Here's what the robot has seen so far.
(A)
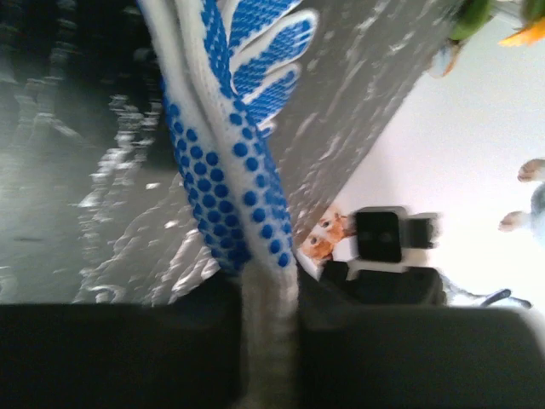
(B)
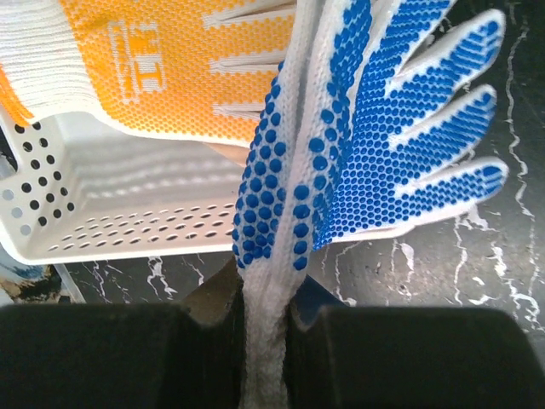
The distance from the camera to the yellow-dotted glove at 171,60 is 22.6cm.
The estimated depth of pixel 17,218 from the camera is 25.4cm.
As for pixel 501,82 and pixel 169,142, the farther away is pixel 169,142.
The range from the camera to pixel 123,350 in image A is 3.1cm.
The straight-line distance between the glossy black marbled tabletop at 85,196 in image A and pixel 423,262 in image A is 22.7cm.
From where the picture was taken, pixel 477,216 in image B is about 26.5cm away.
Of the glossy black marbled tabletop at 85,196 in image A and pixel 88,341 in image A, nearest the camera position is pixel 88,341 in image A.
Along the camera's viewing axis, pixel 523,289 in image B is 28.1cm out.
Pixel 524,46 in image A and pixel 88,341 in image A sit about 80.3cm from each other.
